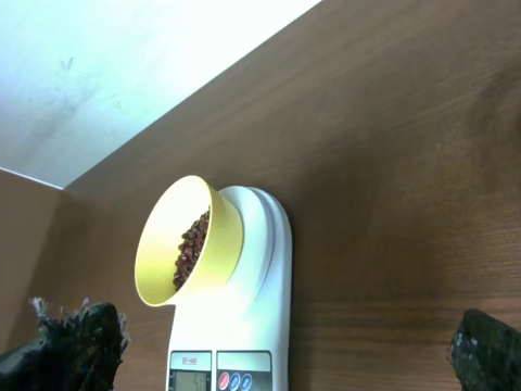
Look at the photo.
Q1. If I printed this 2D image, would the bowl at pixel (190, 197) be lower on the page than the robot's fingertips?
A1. no

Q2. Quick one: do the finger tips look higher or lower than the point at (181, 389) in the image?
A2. higher

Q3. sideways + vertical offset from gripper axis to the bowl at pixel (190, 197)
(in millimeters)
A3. left: 103, then down: 77

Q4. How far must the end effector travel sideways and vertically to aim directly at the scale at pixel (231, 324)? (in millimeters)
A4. left: 54, then down: 159

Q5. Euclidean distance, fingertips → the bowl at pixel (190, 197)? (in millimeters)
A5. 278

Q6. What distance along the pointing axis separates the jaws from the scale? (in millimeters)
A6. 160

